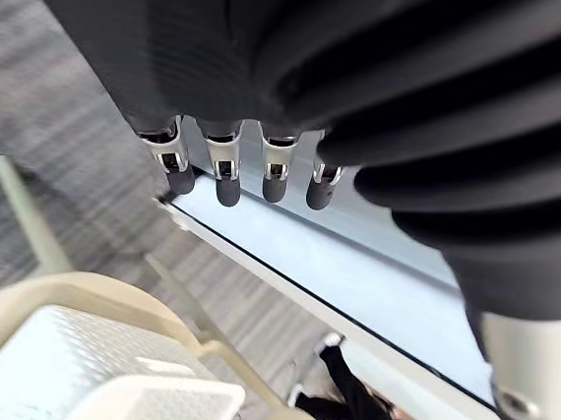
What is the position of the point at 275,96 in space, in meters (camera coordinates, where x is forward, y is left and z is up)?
(0.072, 0.001, 0.027)

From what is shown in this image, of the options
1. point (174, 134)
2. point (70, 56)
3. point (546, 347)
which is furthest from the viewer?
point (70, 56)

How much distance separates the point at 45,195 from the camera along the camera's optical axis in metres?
0.624

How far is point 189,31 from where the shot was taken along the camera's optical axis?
0.064 meters

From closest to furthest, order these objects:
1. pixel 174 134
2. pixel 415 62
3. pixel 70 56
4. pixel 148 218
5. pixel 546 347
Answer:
pixel 415 62 < pixel 546 347 < pixel 174 134 < pixel 70 56 < pixel 148 218

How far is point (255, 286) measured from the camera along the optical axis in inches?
52.83

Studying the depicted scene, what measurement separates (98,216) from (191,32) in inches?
30.91

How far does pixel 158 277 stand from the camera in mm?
929

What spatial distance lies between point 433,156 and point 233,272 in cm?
117.5

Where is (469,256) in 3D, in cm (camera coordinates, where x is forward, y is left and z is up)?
(6.4, -4.1, -1.0)

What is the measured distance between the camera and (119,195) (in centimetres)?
73.9

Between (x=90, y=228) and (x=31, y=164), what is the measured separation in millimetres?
190

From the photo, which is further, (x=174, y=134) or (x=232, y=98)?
(x=174, y=134)

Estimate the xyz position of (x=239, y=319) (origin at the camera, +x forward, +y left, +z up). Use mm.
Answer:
(1371, 192, -512)

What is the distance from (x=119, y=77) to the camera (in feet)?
0.275

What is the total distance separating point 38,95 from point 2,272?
1.242ft

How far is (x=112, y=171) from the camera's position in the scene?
0.704 meters

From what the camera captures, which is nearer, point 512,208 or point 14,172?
point 512,208

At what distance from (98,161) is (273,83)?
0.733 metres

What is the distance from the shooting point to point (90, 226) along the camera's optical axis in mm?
719

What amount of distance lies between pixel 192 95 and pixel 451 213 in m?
0.073

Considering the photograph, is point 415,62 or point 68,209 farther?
point 68,209

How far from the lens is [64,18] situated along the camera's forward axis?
0.225 feet
